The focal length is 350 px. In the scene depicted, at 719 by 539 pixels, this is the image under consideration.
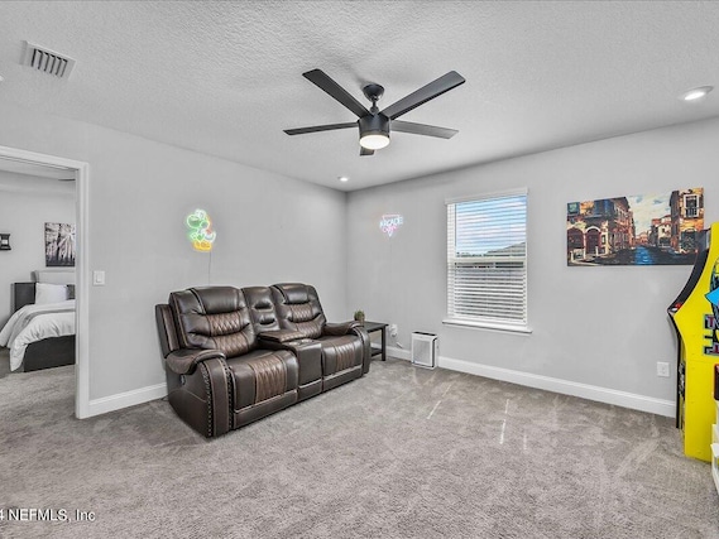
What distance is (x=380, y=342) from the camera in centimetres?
507

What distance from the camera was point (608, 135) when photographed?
3243 millimetres

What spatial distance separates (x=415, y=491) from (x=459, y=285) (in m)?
2.81

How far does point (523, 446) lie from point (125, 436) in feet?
9.89

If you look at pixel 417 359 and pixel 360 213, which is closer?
pixel 417 359

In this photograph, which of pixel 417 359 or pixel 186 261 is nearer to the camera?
pixel 186 261

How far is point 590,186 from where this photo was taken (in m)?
3.42

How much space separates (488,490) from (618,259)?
249 cm

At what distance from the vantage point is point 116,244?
3260 millimetres

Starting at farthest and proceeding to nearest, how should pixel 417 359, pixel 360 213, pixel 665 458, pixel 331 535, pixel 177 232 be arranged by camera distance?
pixel 360 213, pixel 417 359, pixel 177 232, pixel 665 458, pixel 331 535

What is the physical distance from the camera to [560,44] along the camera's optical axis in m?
1.94

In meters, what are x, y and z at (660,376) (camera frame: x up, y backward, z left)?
(-0.94, -3.06, -2.65)

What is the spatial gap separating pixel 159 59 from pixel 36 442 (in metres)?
2.87

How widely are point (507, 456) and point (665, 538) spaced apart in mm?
862

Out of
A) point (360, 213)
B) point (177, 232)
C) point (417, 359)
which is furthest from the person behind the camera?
point (360, 213)

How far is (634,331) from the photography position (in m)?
3.19

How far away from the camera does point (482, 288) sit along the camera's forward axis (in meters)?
4.27

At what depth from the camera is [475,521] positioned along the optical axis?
1799 mm

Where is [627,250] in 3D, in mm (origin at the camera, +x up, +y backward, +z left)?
(176, -3219, -2479)

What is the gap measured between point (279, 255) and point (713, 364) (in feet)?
13.9

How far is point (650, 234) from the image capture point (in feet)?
10.2

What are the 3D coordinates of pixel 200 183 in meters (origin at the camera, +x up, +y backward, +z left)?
(0.95, -3.85, 1.75)

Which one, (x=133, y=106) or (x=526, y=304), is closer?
(x=133, y=106)
